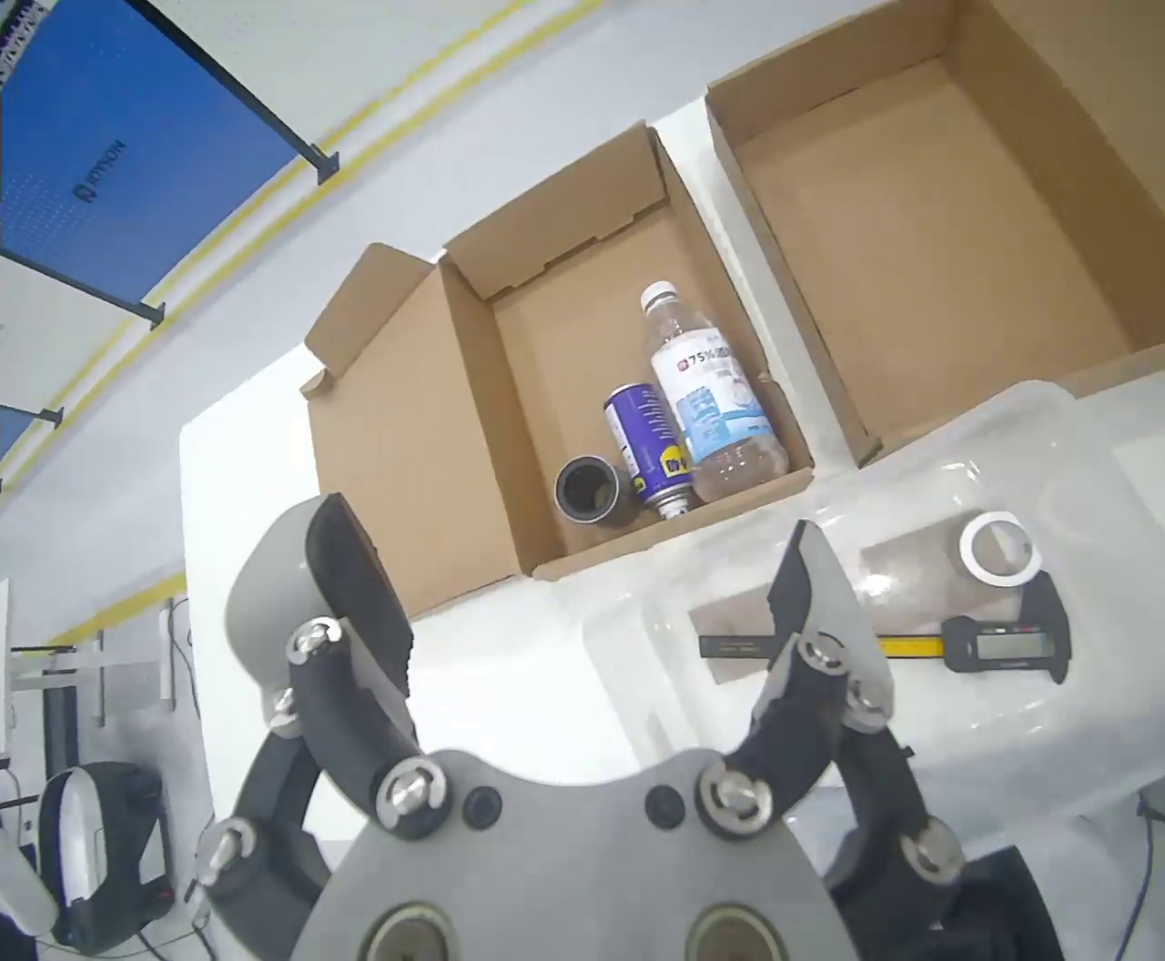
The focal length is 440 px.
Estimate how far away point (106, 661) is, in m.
2.011
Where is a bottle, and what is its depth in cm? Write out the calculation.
Location: (730, 439)
Opposite edges: (666, 398), (742, 371)
Apparent size = √((742 - 666)² + (398 - 371)²) = 81 px
Physical size ≈ 5.5 cm
Distance = focal length × physical size / apparent size = 440 × 5.5 / 81 = 29.9 cm
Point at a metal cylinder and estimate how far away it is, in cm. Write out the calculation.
Location: (592, 491)
Opposite edges: (594, 523), (601, 458)
Apparent size = √((601 - 594)² + (523 - 458)²) = 65 px
Physical size ≈ 4.7 cm
Distance = focal length × physical size / apparent size = 440 × 4.7 / 65 = 31.8 cm
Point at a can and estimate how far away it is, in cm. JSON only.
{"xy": [661, 479], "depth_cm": 32.4}
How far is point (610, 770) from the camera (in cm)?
35.3
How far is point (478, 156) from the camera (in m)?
1.612
